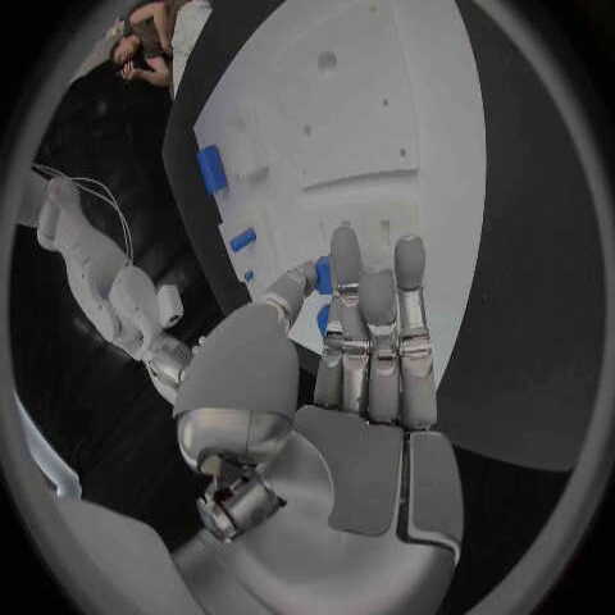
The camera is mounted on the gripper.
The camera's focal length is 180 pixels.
Taking the spot at pixel 377,262 as the reference, the spot at pixel 322,235 is farther away by 3cm.
The distance from the camera to the spot at pixel 214,246 is 39cm.
The straight-line distance between the spot at pixel 365,249 and the spot at pixel 294,194 is 9cm.
Of the spot at pixel 365,249 and the spot at pixel 210,132, the camera is farther from the spot at pixel 210,132.
Relative to the camera, the spot at pixel 291,208 sits at a depth of 19cm.
